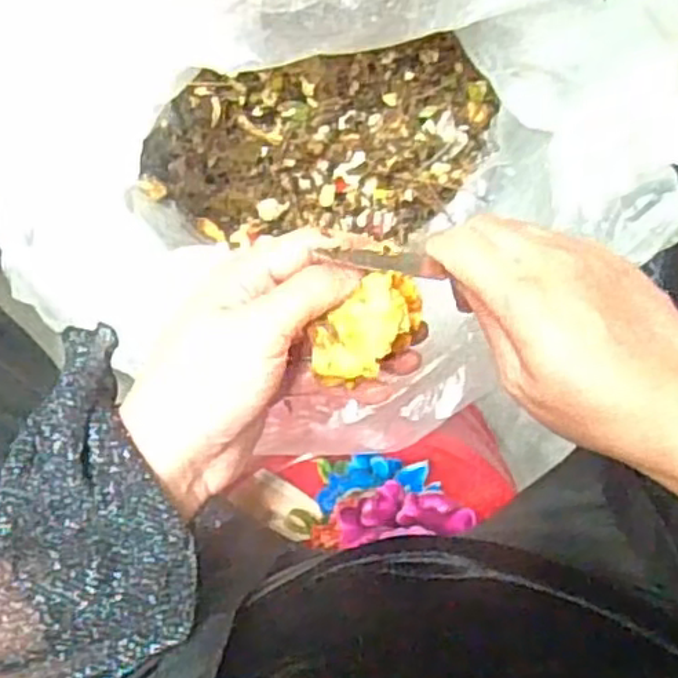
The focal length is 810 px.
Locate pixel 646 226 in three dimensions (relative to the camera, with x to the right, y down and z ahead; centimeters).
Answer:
(15.6, -5.7, 40.5)

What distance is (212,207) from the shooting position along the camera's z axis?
27.29 inches

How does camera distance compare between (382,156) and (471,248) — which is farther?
(382,156)

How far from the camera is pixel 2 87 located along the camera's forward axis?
71.4 centimetres

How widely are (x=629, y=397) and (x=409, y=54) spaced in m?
0.415

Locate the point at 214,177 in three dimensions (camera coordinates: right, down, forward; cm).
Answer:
(-10.3, -13.4, 67.3)

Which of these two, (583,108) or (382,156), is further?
(382,156)

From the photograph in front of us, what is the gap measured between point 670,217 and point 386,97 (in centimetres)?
28.8

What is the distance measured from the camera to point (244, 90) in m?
0.642

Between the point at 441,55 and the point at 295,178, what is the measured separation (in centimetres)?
15.7

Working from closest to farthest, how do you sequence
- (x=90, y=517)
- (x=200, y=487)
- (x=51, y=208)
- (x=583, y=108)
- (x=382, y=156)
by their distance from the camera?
(x=90, y=517) < (x=200, y=487) < (x=583, y=108) < (x=382, y=156) < (x=51, y=208)

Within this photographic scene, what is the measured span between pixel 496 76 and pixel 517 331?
0.319 m

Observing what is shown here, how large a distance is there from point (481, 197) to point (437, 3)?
16.6cm

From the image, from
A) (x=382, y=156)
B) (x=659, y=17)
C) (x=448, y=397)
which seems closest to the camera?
(x=659, y=17)

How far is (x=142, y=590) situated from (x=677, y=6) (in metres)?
0.363

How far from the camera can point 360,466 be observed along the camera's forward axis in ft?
1.651

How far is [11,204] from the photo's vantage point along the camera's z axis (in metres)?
0.737

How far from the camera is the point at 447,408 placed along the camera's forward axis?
474mm

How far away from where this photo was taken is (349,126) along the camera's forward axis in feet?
2.047

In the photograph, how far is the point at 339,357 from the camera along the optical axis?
32.7cm

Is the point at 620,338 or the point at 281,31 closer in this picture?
the point at 620,338

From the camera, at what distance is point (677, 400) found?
304mm

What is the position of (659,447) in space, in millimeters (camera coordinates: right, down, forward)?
(122, 41, 306)
